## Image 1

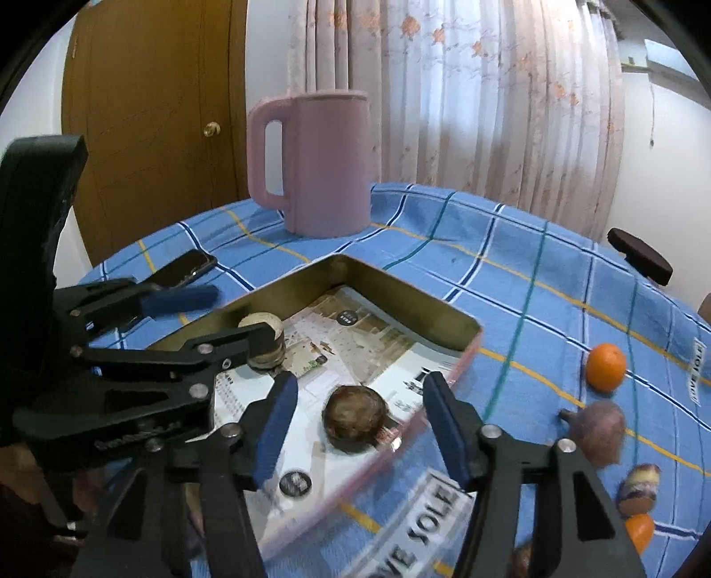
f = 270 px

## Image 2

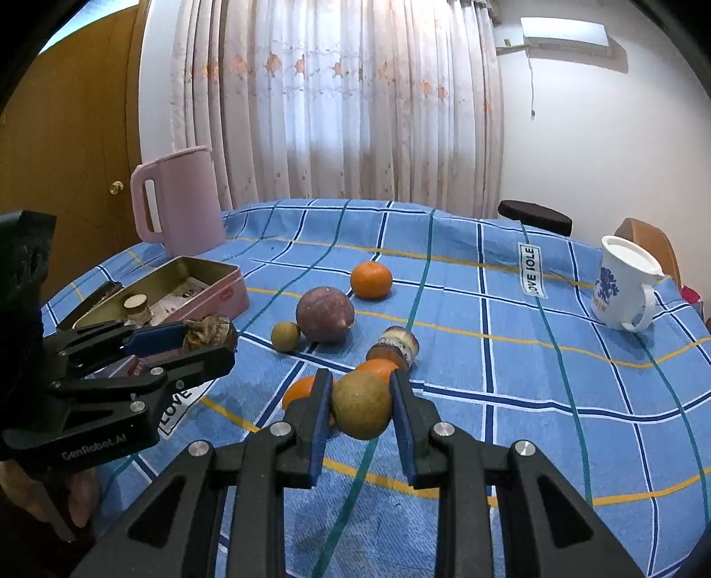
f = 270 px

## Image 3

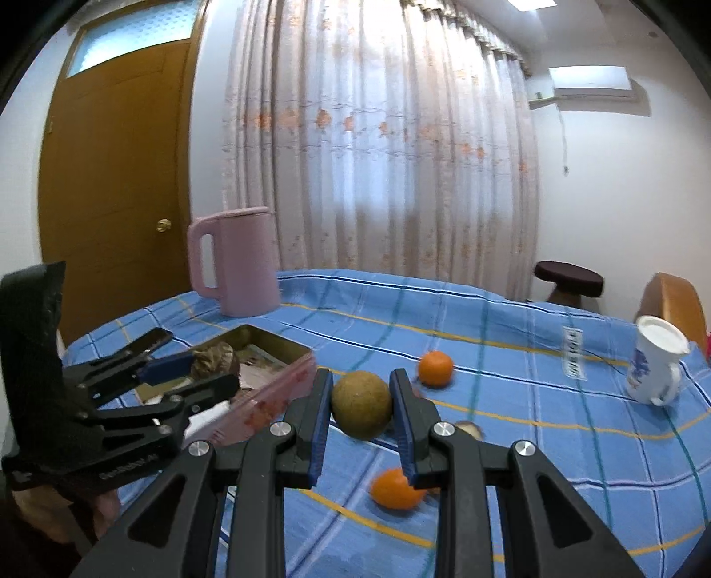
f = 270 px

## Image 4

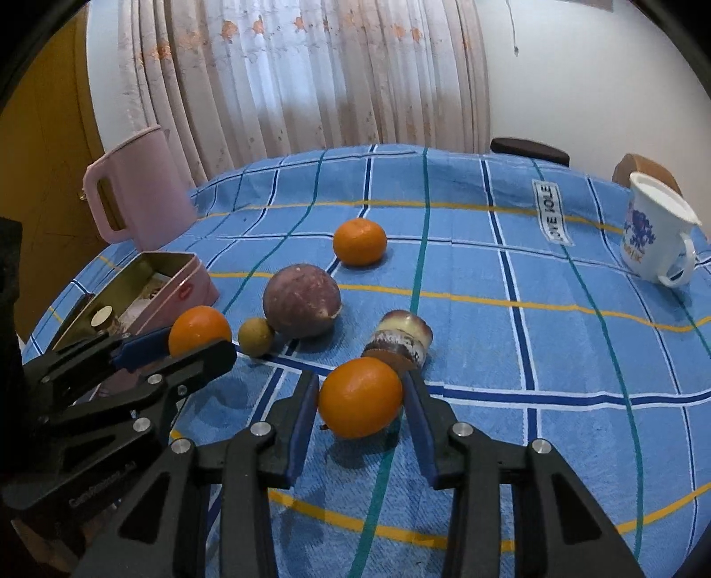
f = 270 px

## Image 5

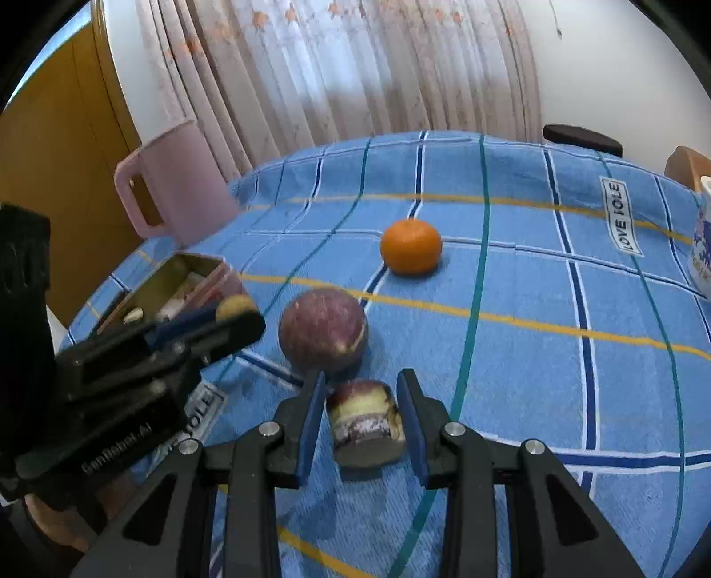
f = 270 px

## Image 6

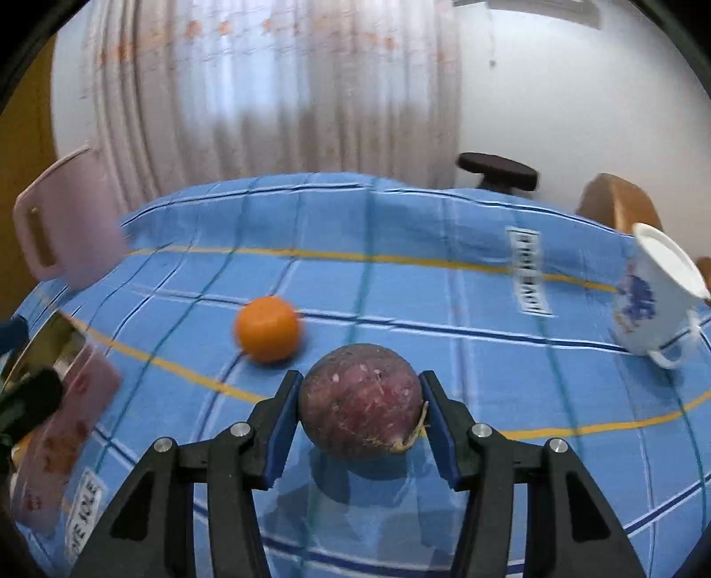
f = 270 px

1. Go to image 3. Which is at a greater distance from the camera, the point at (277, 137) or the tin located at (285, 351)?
the point at (277, 137)
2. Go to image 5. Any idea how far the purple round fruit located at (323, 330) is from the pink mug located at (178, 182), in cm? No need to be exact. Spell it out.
forty-one centimetres
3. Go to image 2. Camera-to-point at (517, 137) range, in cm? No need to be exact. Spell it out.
one hundred seventy-seven centimetres
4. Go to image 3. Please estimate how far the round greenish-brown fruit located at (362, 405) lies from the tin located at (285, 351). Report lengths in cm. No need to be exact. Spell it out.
twenty-seven centimetres
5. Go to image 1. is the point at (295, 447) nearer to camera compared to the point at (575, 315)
yes
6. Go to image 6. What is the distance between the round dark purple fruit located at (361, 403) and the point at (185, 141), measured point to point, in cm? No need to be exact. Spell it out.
one hundred twelve centimetres
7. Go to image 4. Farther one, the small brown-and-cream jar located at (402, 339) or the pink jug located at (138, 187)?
the pink jug
